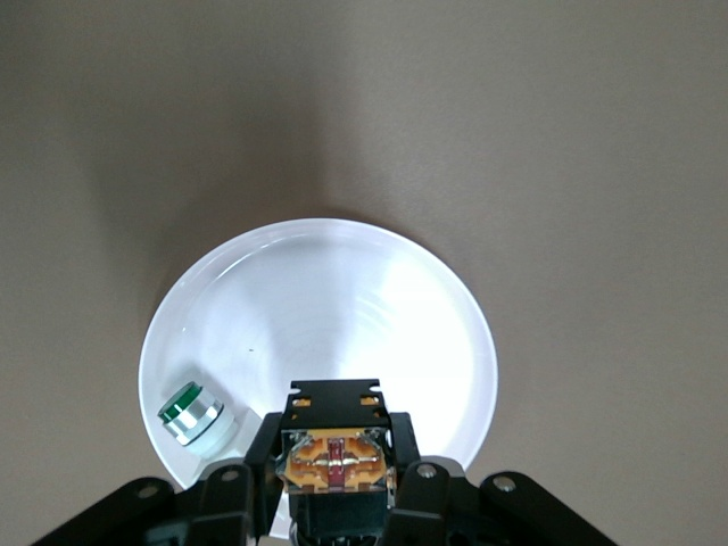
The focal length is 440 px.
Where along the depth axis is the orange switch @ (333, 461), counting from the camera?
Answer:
5.0 inches
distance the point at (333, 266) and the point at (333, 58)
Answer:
3.9 inches
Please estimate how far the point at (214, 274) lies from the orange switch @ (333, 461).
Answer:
4.8 inches
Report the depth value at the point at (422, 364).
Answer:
9.4 inches
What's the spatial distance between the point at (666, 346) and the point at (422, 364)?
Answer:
5.8 inches
